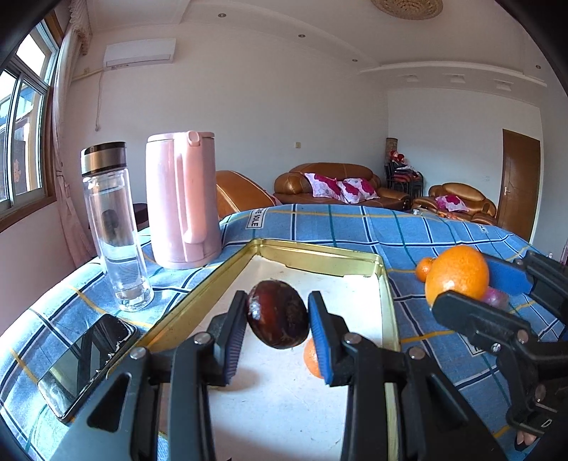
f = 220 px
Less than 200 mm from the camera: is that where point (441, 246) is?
no

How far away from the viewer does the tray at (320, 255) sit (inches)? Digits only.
12.4

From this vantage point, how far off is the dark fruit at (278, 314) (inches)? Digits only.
4.1

